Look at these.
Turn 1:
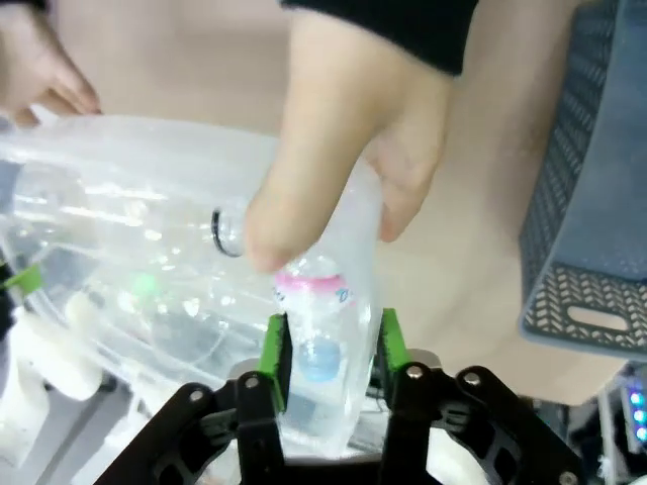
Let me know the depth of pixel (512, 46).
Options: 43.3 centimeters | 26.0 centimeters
26.0 centimeters
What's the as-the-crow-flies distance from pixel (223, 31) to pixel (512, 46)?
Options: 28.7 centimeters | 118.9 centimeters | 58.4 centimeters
28.7 centimeters
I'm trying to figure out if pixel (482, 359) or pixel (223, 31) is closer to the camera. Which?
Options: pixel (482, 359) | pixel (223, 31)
pixel (223, 31)
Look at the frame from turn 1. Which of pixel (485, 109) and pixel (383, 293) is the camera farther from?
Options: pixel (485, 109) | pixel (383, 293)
pixel (383, 293)
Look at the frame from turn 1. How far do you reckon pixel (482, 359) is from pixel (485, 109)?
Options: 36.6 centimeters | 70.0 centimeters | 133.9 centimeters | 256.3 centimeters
36.6 centimeters
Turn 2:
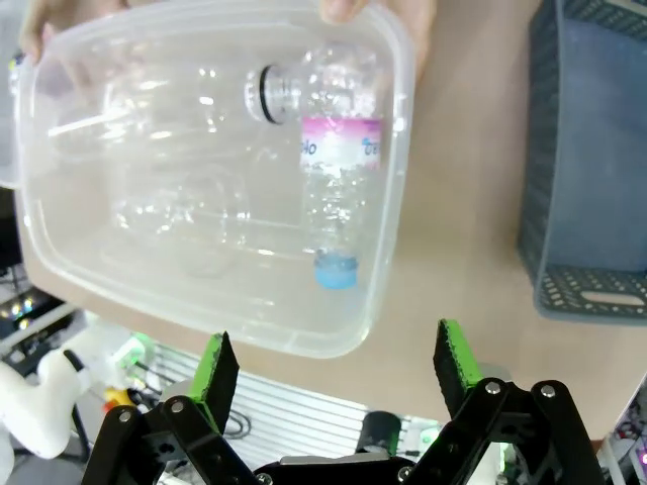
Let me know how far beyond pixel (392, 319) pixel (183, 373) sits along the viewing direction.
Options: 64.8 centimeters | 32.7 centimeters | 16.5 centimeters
32.7 centimeters
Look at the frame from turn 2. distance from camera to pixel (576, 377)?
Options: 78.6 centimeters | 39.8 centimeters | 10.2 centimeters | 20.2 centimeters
39.8 centimeters
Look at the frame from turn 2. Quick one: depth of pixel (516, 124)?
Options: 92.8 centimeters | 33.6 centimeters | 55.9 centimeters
33.6 centimeters
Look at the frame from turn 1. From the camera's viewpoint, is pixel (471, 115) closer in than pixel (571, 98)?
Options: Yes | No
No
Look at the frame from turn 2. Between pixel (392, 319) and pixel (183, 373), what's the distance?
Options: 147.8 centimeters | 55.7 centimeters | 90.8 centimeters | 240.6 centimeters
55.7 centimeters
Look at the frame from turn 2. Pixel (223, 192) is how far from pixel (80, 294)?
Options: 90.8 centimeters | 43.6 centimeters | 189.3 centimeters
43.6 centimeters
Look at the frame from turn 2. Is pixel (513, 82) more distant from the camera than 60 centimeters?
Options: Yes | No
No
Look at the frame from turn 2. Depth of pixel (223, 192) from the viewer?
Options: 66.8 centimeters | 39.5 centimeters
39.5 centimeters
